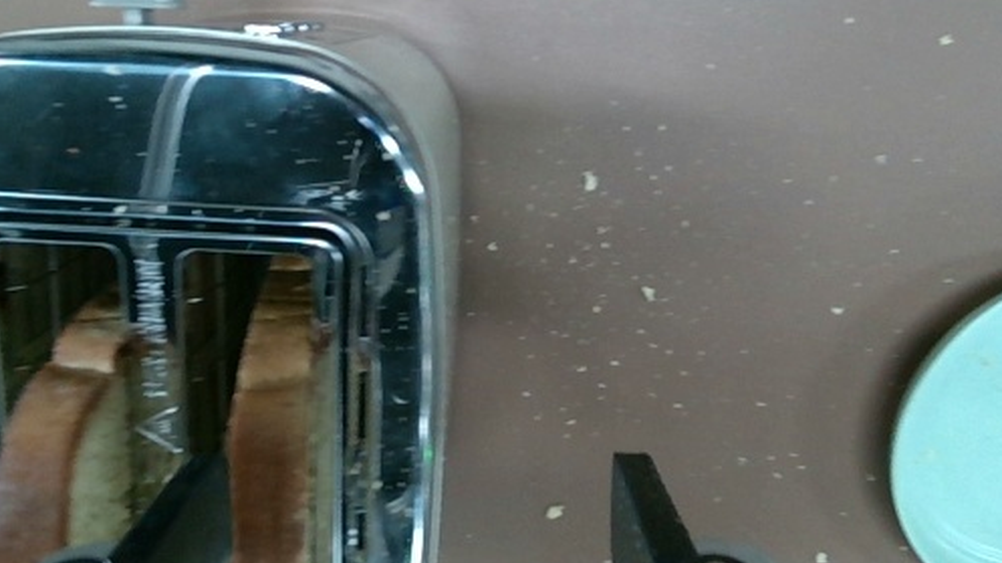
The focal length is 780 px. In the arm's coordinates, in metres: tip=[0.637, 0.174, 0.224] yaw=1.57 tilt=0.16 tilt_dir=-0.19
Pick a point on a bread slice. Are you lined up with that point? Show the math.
Bread slice: at (63, 469)
Going straight down, the gripper lands at: (438, 362)
Offset right in the image ≈ -0.085 m
Offset up in the image ≈ -0.006 m
Image right, in the arm's axes = (cos(yaw), sin(yaw)) = (cos(1.57), sin(1.57)) = (0.001, 1.000)
Image up, in the arm's axes = (-sin(yaw), cos(yaw)) = (-1.000, 0.001)
Move = offset right · image right + offset up · image up = -0.085 · (0.001, 1.000) + (-0.006) · (-1.000, 0.001) = (0.006, -0.085) m
New position = tip + move = (0.637, 0.174) + (0.006, -0.085) = (0.643, 0.089) m
Distance to move = √(0.006² + (-0.085)²) = 0.085 m
Lined up (within 0.02 m)? 0.085 ≥ 0.02, so no
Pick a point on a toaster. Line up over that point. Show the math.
Toaster: at (138, 160)
Going straight down, the gripper lands at: (438, 362)
Offset right in the image ≈ -0.075 m
Offset up in the image ≈ 0.060 m
Image right, in the arm's axes = (cos(yaw), sin(yaw)) = (cos(1.57), sin(1.57)) = (0.001, 1.000)
Image up, in the arm's axes = (-sin(yaw), cos(yaw)) = (-1.000, 0.001)
Move = offset right · image right + offset up · image up = -0.075 · (0.001, 1.000) + 0.060 · (-1.000, 0.001) = (-0.060, -0.075) m
New position = tip + move = (0.637, 0.174) + (-0.060, -0.075) = (0.577, 0.099) m
Distance to move = √((-0.060)² + (-0.075)²) = 0.096 m
Already lined up (within 0.02 m)? 0.096 ≥ 0.02, so no
